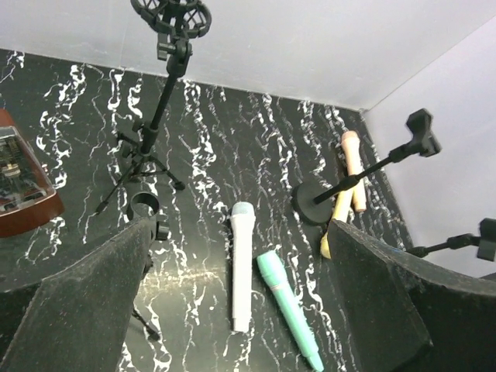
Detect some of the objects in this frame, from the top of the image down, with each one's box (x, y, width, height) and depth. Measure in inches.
black tripod: [96, 0, 116, 214], 14.0 in
black microphone stand: [96, 34, 96, 180], 12.5 in
black microphone stand: [292, 108, 149, 118], 28.2 in
peach microphone: [342, 131, 25, 81], 33.5 in
black microphone stand: [126, 192, 44, 149], 10.7 in
white microphone: [230, 202, 26, 130], 22.9 in
black microphone stand: [406, 219, 90, 42], 20.6 in
teal microphone: [257, 250, 67, 122], 22.3 in
black tripod: [132, 254, 28, 87], 18.5 in

